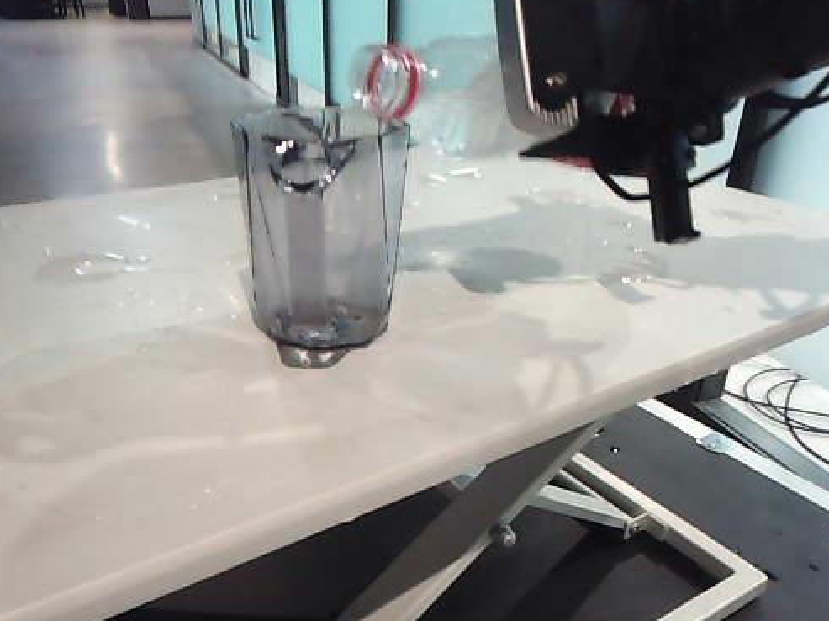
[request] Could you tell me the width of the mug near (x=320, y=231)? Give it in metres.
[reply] 0.071 metres
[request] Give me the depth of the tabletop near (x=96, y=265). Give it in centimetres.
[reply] 47.7 centimetres
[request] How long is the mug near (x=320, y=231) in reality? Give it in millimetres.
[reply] 121 millimetres
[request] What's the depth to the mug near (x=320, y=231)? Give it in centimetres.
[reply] 33.4 centimetres
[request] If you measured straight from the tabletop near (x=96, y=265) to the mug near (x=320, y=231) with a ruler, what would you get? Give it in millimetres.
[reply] 207 millimetres
